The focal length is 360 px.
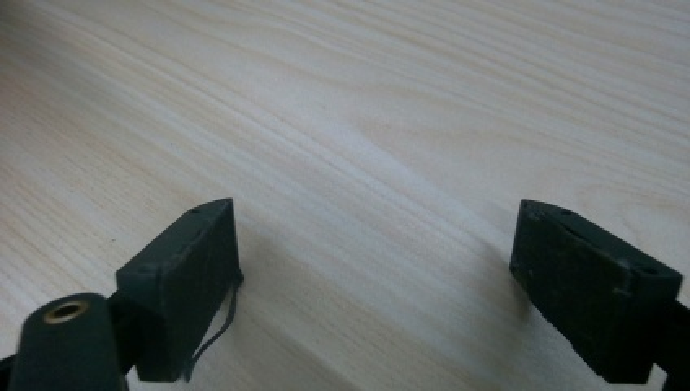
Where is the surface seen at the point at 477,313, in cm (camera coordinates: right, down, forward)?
(3.7, 3.3, 9.7)

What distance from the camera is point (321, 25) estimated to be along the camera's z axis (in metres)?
0.15

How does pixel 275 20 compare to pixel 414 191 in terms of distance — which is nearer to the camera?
pixel 414 191

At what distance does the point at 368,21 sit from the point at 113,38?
111 mm

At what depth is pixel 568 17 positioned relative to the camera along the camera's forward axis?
6.21 inches

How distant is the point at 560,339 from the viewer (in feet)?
0.31

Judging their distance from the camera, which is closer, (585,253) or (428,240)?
(585,253)

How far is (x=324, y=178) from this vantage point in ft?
0.39

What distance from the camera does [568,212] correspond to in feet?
0.26

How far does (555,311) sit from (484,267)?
2.8 cm

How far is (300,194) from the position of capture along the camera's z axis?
115 mm

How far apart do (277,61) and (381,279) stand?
0.10 metres

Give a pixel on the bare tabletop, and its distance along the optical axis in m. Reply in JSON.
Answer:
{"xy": [375, 163], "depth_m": 0.121}

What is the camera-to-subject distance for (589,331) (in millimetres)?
67

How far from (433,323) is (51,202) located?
0.12m

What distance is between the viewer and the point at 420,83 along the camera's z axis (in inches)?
5.45

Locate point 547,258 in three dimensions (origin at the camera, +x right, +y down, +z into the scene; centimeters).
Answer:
(4.5, 1.4, 7.7)

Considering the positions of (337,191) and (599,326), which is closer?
(599,326)
